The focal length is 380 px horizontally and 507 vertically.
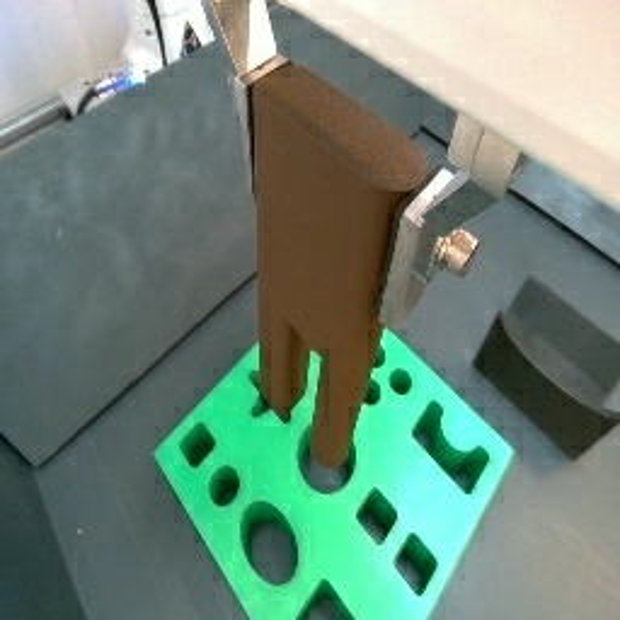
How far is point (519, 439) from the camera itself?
0.395 m

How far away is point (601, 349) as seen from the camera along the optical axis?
1.209 feet

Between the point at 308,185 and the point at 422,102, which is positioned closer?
the point at 308,185

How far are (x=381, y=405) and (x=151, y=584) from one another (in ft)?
0.801

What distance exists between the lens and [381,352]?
1.299 ft

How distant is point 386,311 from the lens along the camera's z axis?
13.9 cm

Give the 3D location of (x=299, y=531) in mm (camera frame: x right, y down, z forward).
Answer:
(-3, 137, 314)

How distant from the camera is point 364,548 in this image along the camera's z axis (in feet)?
1.007

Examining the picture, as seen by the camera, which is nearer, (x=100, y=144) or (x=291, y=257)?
(x=291, y=257)

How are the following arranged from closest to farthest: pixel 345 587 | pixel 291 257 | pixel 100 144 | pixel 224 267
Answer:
pixel 291 257, pixel 345 587, pixel 100 144, pixel 224 267

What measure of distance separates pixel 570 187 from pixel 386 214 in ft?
1.959

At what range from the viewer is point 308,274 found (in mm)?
157

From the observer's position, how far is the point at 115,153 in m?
0.407

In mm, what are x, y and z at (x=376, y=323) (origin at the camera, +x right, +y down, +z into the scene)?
(29, 3, 152)

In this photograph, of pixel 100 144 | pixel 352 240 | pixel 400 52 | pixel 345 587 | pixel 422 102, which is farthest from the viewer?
pixel 422 102

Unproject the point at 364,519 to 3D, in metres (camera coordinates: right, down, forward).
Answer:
(0.058, 0.147, 0.358)

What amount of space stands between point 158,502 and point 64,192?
0.255 metres

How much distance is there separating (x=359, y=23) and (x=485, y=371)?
40.6cm

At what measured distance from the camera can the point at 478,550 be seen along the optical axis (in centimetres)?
34.7

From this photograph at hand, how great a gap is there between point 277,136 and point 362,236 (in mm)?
42

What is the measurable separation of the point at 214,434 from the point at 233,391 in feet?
0.122

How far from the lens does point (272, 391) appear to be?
24.1cm

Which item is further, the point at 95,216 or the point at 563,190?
the point at 563,190
